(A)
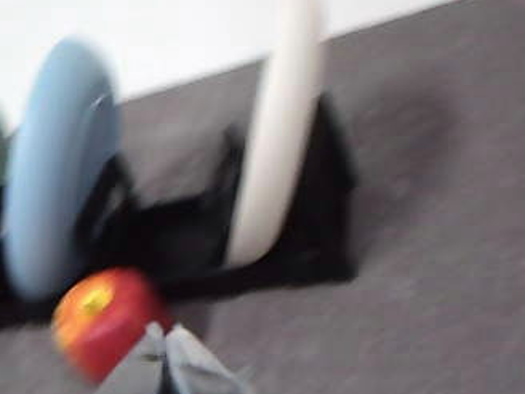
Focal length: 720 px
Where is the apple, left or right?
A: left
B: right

A: left

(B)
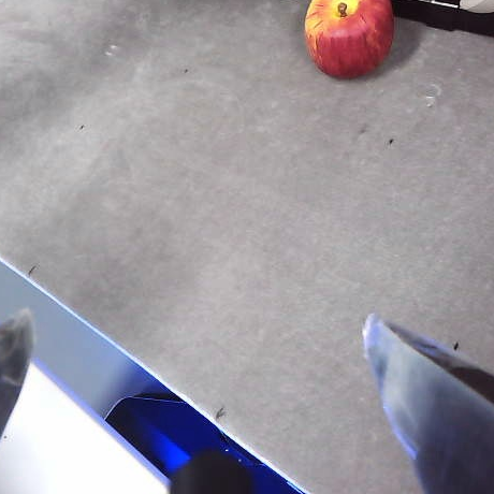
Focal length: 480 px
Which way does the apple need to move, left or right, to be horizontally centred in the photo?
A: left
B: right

A: left

